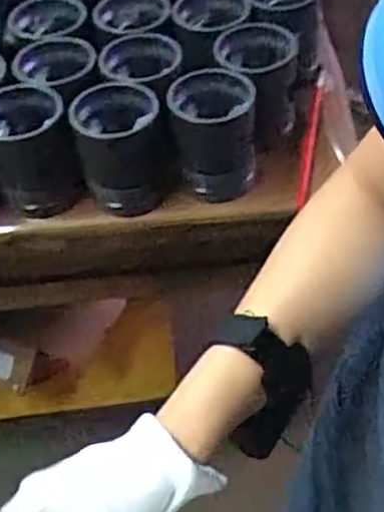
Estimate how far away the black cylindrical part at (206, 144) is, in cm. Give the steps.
Edges: (213, 67), (214, 203)
True size ≈ 14.9 cm
Size in pixels = √((214 − 213)² + (203 − 67)²) = 136 px
Focal length ≈ 680 px
Distance = focal length × true size ÷ size in pixels = 680 × 14.9 ÷ 136 = 74.5 cm
